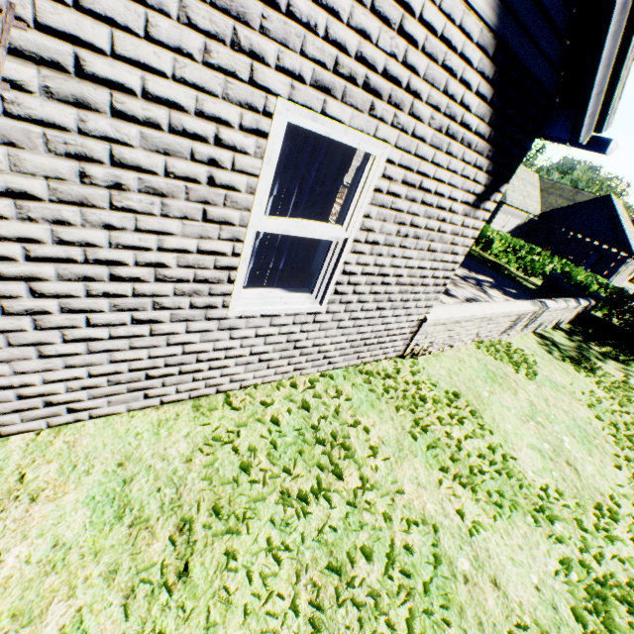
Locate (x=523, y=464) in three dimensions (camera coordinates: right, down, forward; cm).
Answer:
(259, 184, 397)

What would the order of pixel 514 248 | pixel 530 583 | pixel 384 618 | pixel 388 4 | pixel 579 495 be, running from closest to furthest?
pixel 388 4 → pixel 384 618 → pixel 530 583 → pixel 579 495 → pixel 514 248

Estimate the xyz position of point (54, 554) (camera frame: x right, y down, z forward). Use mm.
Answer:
(-1494, 1353, 1808)

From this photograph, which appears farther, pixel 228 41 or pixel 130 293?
pixel 130 293

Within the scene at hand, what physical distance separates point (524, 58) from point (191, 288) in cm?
340

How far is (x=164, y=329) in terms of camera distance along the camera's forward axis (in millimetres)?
2416

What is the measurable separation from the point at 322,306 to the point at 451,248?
189 centimetres

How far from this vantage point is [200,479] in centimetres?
241

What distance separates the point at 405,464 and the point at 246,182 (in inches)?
119

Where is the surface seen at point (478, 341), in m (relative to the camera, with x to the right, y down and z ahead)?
(3.26, 0.49, 6.37)

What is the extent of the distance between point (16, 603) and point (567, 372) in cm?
871

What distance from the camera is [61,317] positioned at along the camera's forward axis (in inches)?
77.6

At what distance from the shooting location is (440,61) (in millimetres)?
2316

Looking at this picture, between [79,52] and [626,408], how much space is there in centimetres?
937

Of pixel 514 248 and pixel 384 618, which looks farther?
pixel 514 248

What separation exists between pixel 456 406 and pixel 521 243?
20.3 m

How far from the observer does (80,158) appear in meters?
1.58

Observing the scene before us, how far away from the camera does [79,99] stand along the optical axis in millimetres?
1454

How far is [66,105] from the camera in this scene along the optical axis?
144 centimetres

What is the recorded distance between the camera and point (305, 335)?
338 cm

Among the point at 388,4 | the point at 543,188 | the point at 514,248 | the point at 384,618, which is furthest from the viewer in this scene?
the point at 543,188

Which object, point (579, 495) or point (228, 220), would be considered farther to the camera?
point (579, 495)

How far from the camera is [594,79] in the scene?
9.04 feet
